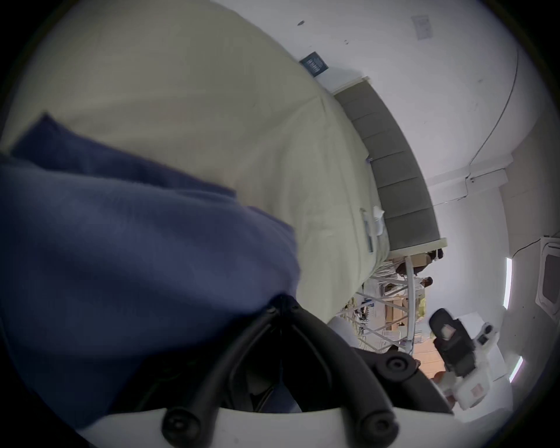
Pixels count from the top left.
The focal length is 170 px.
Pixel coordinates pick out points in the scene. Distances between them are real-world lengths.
| distance between the spot at (356, 213) and the spot at (287, 118) | 0.285 m |
| distance between the spot at (367, 235) and the spot at (307, 159) | 0.330 m |
| distance between the spot at (271, 84) and the spot at (303, 124) | 0.088 m |
| the spot at (367, 235) depth estimate | 0.443 m |
| viewer distance to the spot at (271, 84) | 0.202 m |
| depth reading for the spot at (303, 124) | 0.250 m |
